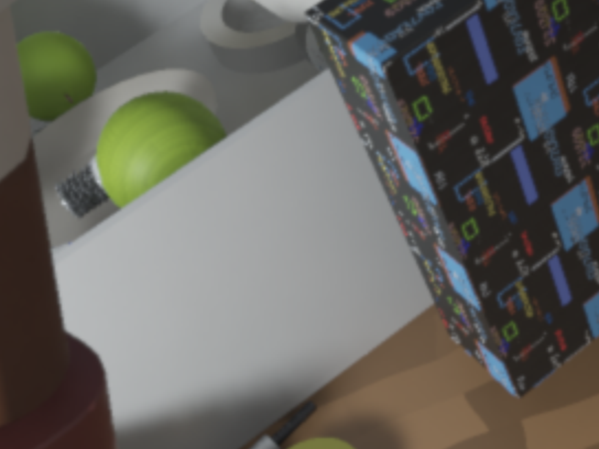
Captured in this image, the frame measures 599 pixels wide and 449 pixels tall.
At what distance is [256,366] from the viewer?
25.86 inches

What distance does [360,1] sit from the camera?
1.712 feet

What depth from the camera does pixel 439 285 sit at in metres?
0.628

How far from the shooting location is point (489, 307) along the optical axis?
588 millimetres

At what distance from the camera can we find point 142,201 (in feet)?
1.885

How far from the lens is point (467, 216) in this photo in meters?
0.551
